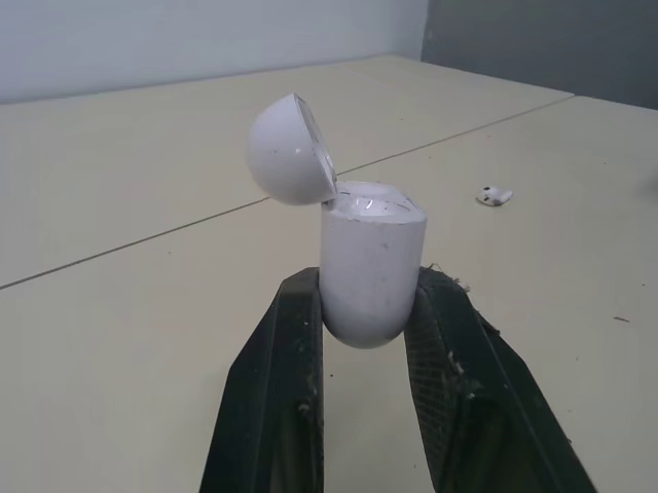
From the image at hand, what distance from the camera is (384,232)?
73 mm

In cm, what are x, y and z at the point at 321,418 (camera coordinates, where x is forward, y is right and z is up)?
(6.2, -0.1, -2.6)

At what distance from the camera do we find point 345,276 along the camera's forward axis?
3.03 inches

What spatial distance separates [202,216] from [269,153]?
0.218 meters

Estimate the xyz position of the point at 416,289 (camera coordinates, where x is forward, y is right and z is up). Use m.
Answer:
(0.081, 0.017, -0.008)

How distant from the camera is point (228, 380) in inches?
2.54

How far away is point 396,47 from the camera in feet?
2.796

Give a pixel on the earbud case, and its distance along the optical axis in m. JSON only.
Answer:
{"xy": [371, 267], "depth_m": 0.075}

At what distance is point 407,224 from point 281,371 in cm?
3.4

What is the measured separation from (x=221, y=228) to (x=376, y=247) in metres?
0.208

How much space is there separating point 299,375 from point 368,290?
2.2cm

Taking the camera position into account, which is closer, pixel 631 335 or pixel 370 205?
pixel 370 205

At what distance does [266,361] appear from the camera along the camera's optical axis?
6.5 cm

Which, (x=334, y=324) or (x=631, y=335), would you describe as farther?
(x=631, y=335)

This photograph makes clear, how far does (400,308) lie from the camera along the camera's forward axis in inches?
3.10

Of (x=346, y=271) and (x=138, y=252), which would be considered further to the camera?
(x=138, y=252)

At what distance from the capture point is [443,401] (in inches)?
2.57

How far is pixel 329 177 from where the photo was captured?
0.244ft
